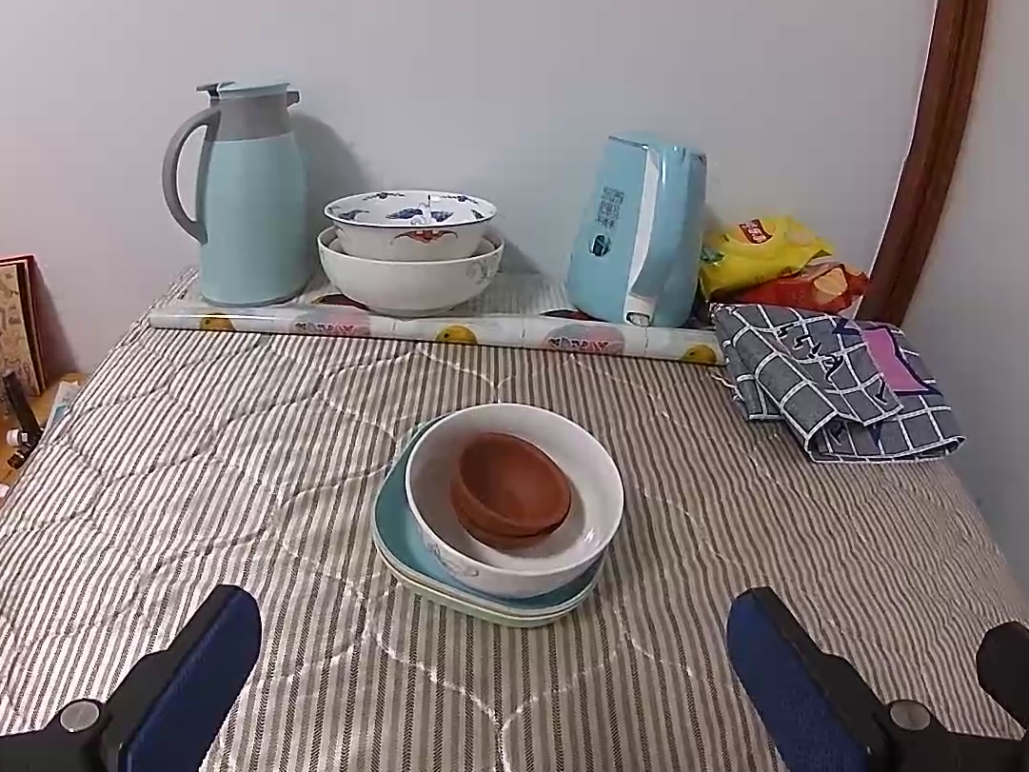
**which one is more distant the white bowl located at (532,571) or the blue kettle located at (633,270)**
The blue kettle

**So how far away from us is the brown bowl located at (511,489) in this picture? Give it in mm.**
343 mm

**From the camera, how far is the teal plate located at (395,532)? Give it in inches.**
13.0 in

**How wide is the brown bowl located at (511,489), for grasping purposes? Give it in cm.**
6.8 cm

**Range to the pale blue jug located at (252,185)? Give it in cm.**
51.1 cm

